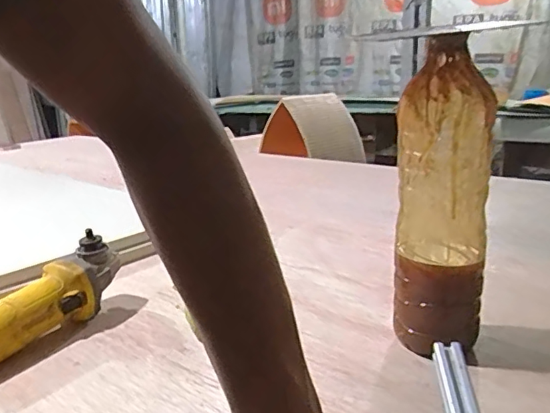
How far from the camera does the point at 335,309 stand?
635 millimetres

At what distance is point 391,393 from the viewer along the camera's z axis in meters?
0.466

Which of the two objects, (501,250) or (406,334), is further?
(501,250)

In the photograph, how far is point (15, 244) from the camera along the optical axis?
1.909 m

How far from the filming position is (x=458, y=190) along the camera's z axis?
0.474 metres

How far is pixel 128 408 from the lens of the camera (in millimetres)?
451

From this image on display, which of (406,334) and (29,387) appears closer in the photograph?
(29,387)

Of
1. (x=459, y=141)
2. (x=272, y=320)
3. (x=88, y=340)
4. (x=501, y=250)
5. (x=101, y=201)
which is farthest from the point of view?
(x=101, y=201)

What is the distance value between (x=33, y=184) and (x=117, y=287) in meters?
1.443

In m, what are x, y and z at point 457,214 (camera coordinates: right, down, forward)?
(0.167, 0.007, 0.476)

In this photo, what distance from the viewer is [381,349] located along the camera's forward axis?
0.545m

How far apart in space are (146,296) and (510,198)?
0.819 metres

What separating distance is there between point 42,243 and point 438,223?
178.5 centimetres

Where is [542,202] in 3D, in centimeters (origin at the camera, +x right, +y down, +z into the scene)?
(55.9, -0.9, 109.7)

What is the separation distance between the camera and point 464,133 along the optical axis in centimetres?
46.9

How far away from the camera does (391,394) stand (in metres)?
0.465

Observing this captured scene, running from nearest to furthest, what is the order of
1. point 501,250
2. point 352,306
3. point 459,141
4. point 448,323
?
point 459,141
point 448,323
point 352,306
point 501,250

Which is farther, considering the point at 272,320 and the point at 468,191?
the point at 468,191

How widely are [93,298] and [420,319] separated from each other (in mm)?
372

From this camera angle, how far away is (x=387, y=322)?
600mm

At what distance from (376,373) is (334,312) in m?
0.135

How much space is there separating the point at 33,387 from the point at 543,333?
0.534m

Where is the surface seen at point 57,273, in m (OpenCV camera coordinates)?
(-0.259, 0.080, 0.586)
